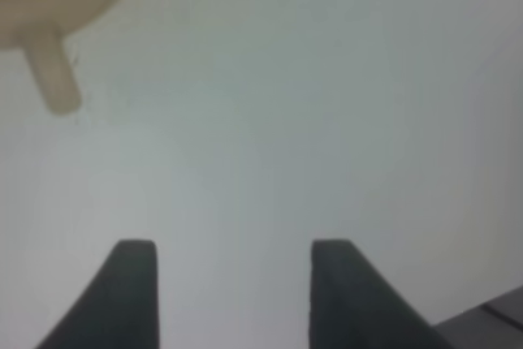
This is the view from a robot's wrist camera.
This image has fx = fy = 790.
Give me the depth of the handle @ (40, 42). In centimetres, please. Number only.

29.3

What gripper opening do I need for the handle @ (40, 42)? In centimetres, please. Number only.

1.3

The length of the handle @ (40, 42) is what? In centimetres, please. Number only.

3.7

